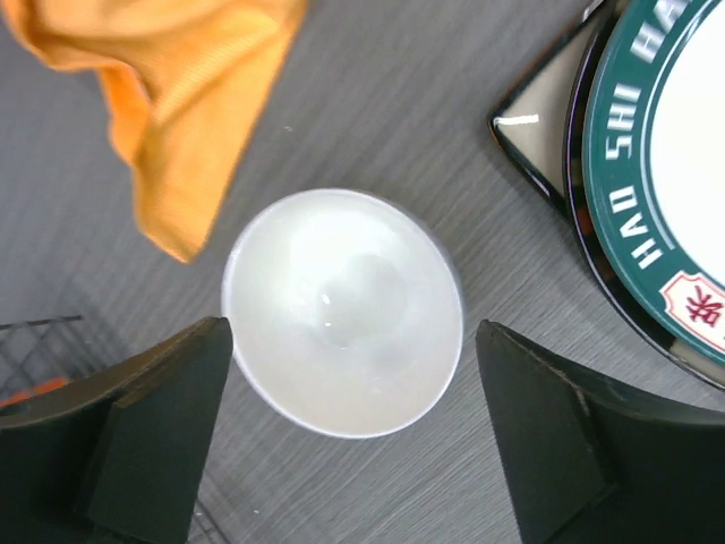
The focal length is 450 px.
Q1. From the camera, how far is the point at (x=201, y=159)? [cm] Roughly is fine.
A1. 28 centimeters

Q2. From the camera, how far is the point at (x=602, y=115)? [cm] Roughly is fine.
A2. 17 centimeters

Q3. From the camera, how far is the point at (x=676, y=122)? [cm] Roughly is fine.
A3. 18 centimeters

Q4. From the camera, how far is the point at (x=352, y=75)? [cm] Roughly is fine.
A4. 24 centimeters

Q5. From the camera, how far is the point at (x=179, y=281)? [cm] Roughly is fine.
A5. 31 centimeters

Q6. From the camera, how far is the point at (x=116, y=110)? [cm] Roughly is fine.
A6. 28 centimeters

